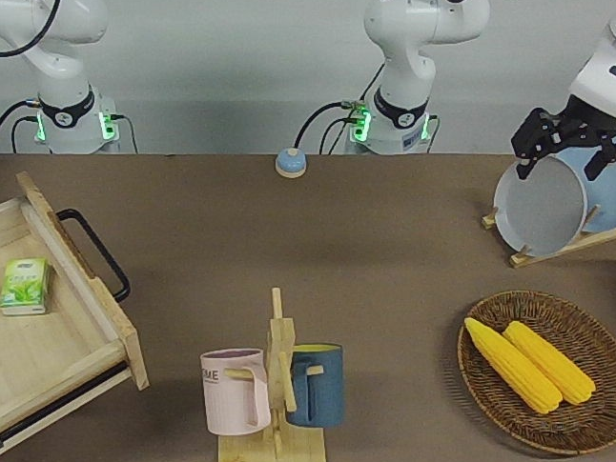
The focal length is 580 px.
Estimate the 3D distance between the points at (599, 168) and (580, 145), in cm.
6.2
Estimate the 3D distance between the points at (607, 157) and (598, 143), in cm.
3.5
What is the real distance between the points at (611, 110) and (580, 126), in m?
0.103
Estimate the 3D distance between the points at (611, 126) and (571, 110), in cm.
4.5
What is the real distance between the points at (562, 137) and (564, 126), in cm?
2.0
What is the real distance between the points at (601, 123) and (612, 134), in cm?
6.3
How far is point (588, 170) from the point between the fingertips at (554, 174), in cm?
4.4
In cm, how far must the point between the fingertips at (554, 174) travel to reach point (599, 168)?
5.1
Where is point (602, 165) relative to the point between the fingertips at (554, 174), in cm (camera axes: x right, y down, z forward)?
4.6, -0.8, -2.9
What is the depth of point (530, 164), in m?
0.741
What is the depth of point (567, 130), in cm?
69.0
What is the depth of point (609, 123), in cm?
64.8
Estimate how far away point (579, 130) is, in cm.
69.1
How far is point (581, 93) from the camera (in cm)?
59.6
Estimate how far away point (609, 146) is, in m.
0.706
